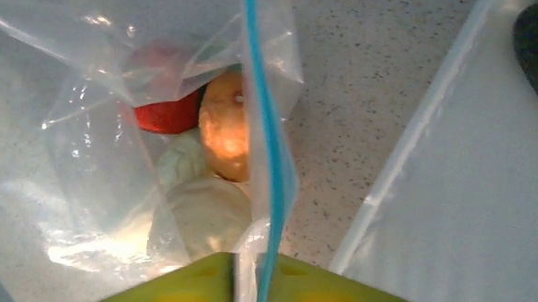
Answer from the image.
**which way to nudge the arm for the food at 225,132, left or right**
left

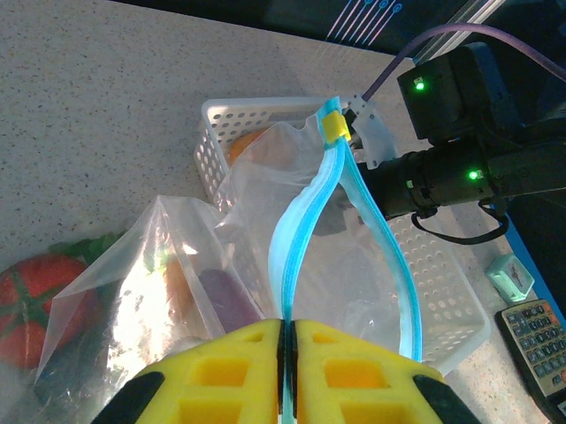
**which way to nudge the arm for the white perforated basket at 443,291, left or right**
right

